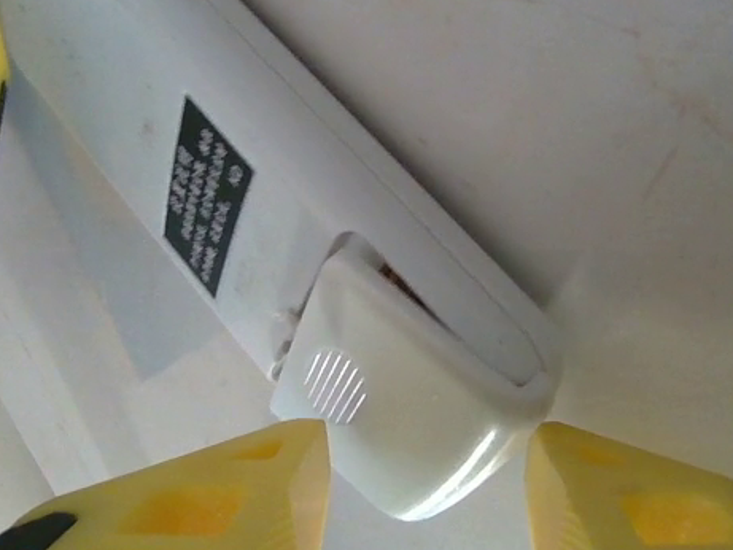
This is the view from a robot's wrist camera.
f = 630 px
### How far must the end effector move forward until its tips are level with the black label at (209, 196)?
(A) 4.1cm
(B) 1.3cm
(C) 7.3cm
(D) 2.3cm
(D) 2.3cm

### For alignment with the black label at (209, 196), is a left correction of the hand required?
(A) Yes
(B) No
(A) Yes

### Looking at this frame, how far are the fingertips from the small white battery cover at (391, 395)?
1.3cm

